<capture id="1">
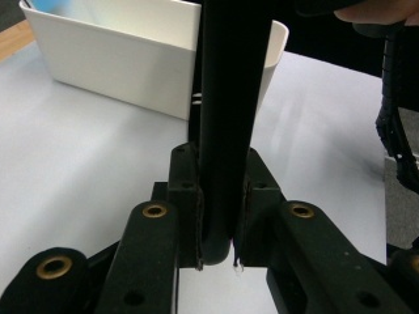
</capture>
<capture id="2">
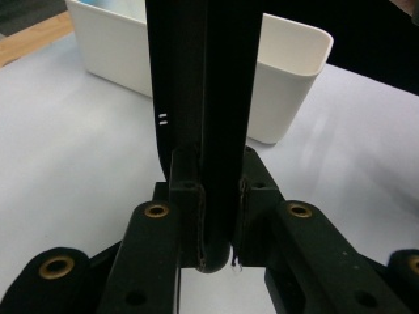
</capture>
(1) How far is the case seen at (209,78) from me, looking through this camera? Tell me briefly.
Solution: In this image, the depth of the case seen at (209,78) is roughly 65 millimetres.
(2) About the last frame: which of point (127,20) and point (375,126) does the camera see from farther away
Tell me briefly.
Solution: Out of point (127,20) and point (375,126), the one further from the camera is point (375,126).
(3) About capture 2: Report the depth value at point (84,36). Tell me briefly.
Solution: From where the picture was taken, point (84,36) is about 308 millimetres away.
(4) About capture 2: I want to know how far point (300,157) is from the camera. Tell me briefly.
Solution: Looking through the camera, point (300,157) is about 312 millimetres away.
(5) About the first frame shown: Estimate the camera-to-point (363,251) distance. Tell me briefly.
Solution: Along the camera's viewing axis, point (363,251) is 257 millimetres out.
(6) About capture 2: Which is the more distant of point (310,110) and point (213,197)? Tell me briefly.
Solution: Comparing point (310,110) with point (213,197), the object at greater depth is point (310,110).
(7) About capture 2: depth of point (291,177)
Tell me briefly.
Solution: The camera sees point (291,177) at a depth of 293 millimetres.
